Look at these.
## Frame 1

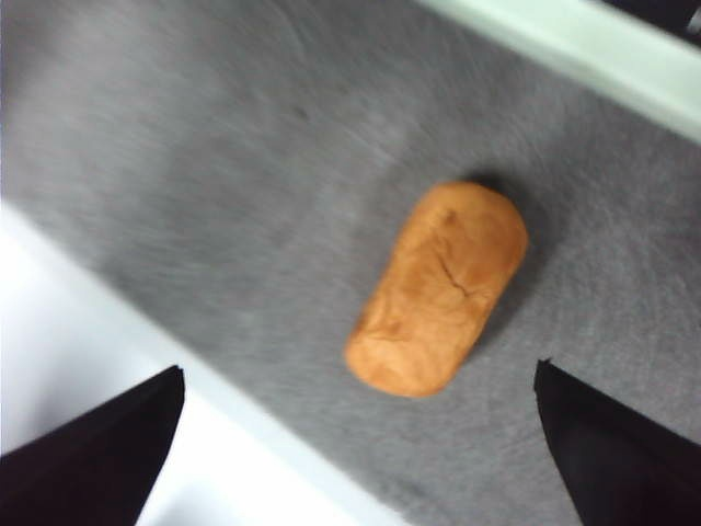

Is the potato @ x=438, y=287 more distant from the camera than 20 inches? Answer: no
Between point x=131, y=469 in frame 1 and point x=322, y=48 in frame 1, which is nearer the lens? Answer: point x=131, y=469 in frame 1
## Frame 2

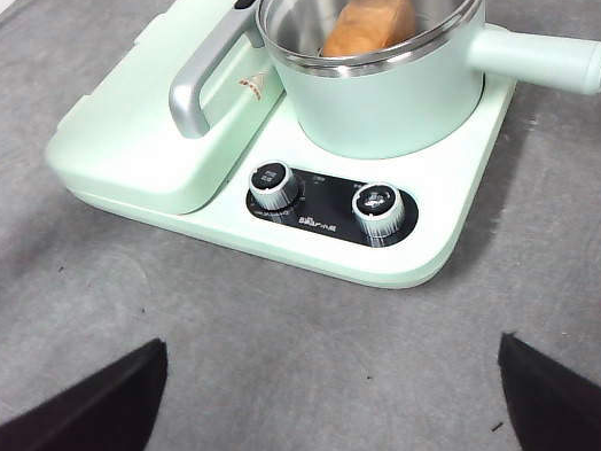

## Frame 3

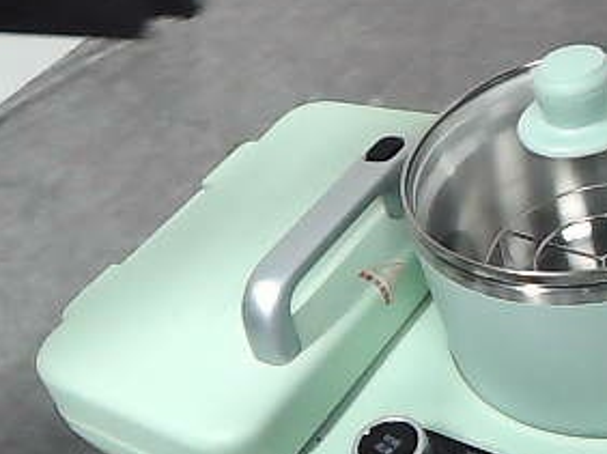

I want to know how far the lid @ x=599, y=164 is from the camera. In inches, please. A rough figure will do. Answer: approx. 15 inches
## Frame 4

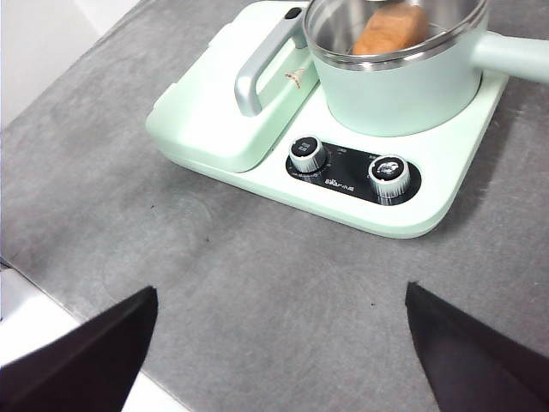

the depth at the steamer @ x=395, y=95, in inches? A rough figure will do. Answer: approx. 13 inches
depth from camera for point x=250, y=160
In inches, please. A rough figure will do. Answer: approx. 16 inches
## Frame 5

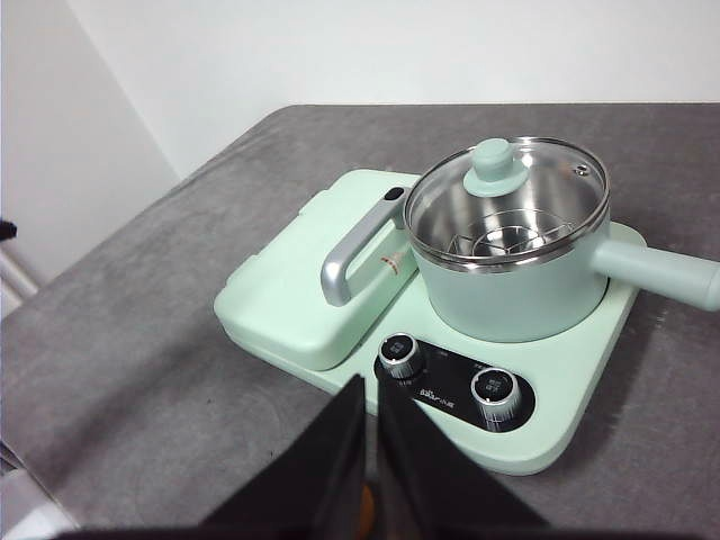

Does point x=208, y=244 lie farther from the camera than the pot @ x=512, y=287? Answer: yes
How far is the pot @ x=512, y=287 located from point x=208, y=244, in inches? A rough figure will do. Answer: approx. 21 inches
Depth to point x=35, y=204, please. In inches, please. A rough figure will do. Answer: approx. 48 inches
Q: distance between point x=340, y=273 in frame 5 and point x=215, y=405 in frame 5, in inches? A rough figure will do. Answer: approx. 8 inches
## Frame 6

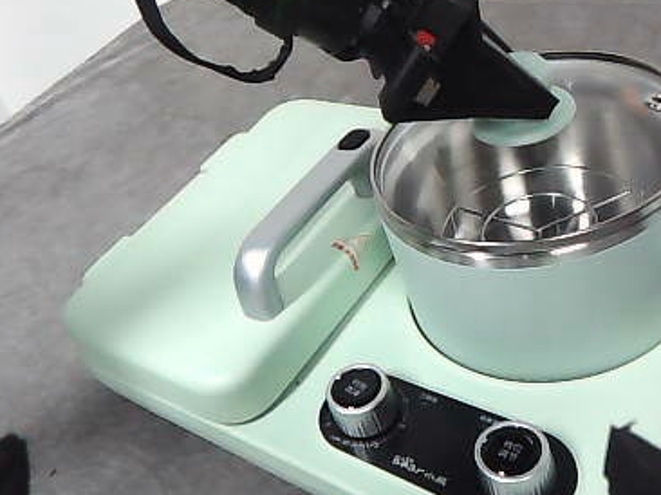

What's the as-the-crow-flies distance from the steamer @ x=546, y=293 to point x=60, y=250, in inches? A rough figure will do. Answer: approx. 19 inches
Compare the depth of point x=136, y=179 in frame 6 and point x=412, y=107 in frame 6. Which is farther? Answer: point x=136, y=179 in frame 6
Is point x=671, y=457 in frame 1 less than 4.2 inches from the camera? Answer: yes
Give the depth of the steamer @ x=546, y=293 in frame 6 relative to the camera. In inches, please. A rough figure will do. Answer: approx. 14 inches
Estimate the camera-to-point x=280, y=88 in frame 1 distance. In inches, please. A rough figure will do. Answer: approx. 10 inches
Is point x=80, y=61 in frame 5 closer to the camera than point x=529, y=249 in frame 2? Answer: no
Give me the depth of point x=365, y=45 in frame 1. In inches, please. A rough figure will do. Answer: approx. 9 inches
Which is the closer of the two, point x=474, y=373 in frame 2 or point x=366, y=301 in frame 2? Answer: point x=474, y=373 in frame 2
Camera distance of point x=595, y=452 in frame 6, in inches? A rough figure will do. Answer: approx. 15 inches
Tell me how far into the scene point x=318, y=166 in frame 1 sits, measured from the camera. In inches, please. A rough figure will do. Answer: approx. 10 inches
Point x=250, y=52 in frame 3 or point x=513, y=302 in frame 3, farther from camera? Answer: point x=250, y=52 in frame 3
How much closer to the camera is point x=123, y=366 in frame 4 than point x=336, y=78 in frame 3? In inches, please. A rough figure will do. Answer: 29 inches
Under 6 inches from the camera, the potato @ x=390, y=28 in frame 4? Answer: no
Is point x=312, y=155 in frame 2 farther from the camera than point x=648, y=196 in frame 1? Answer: yes
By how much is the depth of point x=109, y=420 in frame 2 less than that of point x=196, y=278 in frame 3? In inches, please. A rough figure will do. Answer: 17 inches
